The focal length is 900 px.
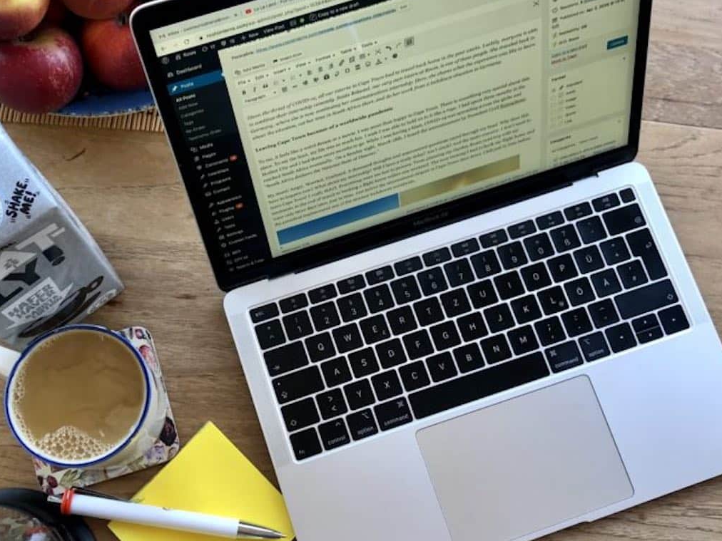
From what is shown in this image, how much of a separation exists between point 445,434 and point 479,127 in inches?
9.2

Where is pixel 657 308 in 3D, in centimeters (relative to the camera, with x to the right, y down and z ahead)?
(23, 3, 72)

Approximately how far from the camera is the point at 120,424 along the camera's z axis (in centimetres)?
67

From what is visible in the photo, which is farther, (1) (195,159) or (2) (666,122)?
(2) (666,122)

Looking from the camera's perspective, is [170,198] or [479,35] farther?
[170,198]

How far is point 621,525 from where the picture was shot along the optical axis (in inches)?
27.6

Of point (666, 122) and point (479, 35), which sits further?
point (666, 122)

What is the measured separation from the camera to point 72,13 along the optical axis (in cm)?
68

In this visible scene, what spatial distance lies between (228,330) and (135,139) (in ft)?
0.60

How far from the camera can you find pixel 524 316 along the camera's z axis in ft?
2.32

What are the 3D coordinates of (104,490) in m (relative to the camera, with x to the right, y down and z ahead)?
(-0.20, 0.17, 0.69)

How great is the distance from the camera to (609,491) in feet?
2.26

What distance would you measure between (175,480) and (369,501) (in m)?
0.15

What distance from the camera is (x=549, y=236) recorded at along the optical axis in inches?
28.5

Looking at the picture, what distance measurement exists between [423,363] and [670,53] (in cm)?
35

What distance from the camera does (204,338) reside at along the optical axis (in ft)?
2.38

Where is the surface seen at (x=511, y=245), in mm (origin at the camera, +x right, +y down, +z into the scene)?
(120, -20, 720)

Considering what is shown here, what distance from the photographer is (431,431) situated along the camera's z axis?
2.26 ft

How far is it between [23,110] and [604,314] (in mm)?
479

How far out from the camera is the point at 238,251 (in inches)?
26.5

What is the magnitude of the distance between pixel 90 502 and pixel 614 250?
45 centimetres
